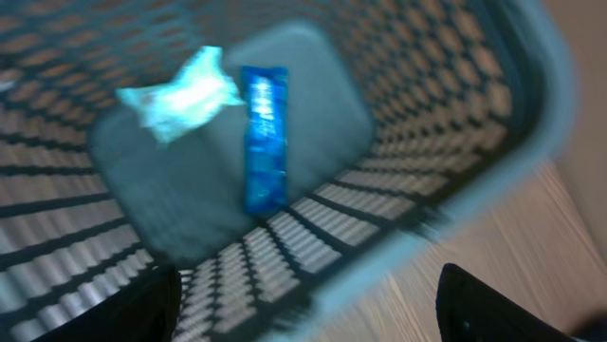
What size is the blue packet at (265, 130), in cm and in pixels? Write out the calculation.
Actual size ≈ 19.3 cm
Endpoints: (265, 68), (265, 213)
Size in pixels = 213 − 68 = 145 px
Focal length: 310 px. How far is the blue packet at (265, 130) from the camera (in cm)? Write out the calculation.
Distance from the camera = focal length × actual size ÷ size in pixels = 310 × 19.3 ÷ 145 = 41.3 cm
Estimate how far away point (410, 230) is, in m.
0.20
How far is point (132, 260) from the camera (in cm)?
34.0
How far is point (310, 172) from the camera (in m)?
0.44
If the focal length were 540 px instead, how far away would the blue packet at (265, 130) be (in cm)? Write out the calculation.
Distance from the camera = focal length × actual size ÷ size in pixels = 540 × 19.3 ÷ 145 = 71.9 cm
